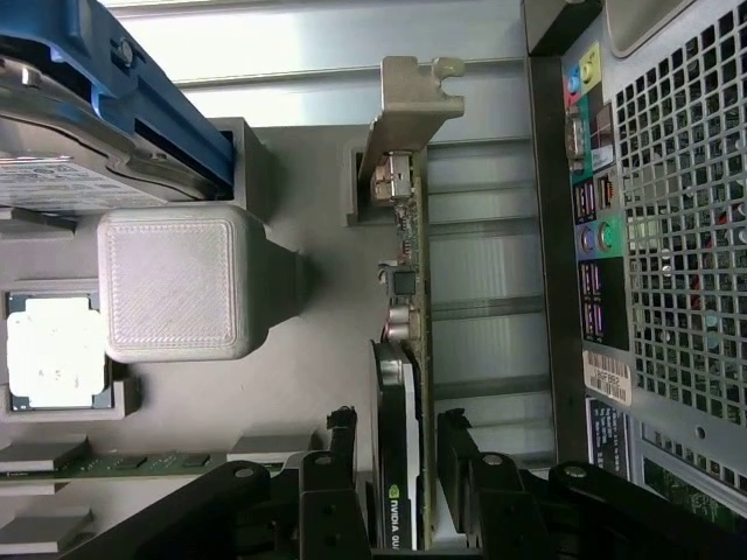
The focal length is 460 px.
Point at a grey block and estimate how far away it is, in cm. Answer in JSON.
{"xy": [174, 286], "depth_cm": 8.2}
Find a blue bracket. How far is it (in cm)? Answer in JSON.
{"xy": [175, 107], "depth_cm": 12.8}
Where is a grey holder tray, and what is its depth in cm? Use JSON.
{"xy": [305, 385], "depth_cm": 22.1}
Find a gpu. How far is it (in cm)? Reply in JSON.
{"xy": [403, 351], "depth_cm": 15.3}
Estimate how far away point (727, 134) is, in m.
0.122
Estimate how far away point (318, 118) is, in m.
0.226
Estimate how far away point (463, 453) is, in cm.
11.8
